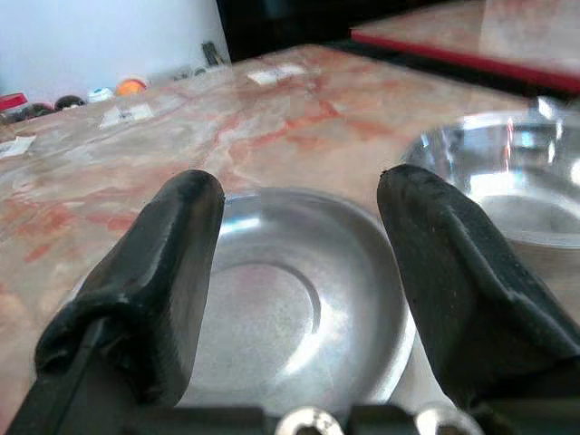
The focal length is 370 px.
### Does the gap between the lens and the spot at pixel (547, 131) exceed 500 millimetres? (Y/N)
N.

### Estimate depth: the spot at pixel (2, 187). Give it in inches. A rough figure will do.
17 inches.

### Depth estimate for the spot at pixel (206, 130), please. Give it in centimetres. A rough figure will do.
49 centimetres.

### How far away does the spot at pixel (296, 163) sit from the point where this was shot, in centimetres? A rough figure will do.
35 centimetres.

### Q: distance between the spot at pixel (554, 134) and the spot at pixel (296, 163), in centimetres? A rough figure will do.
20 centimetres.

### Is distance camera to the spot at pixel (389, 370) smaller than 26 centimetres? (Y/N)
Y.

